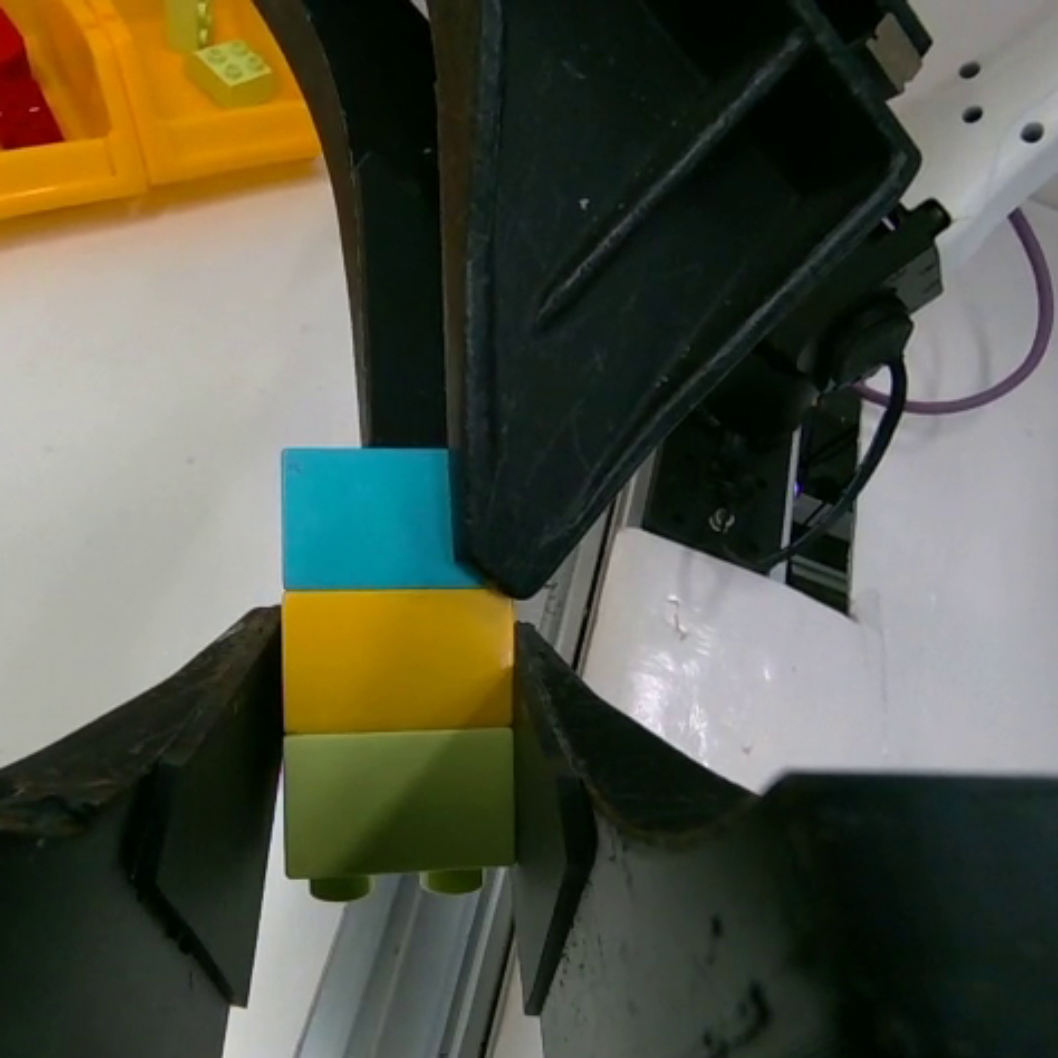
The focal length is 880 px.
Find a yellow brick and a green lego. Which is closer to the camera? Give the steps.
Yellow brick: at (376, 659), depth ≈ 11.9 cm
Green lego: at (233, 77), depth ≈ 50.5 cm
Comparison: 11.9 < 50.5
Answer: yellow brick
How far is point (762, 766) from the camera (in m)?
0.390
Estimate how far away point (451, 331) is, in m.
0.116
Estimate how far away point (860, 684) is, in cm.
42.3
